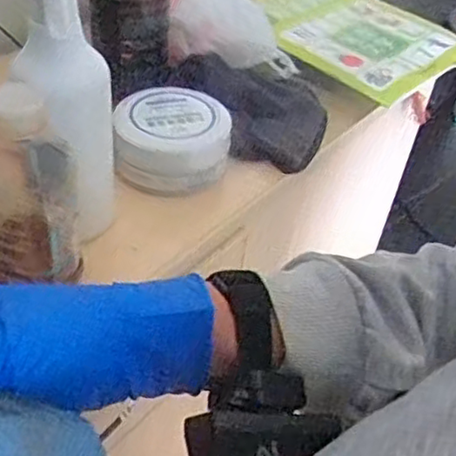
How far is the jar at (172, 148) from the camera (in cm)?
58.8
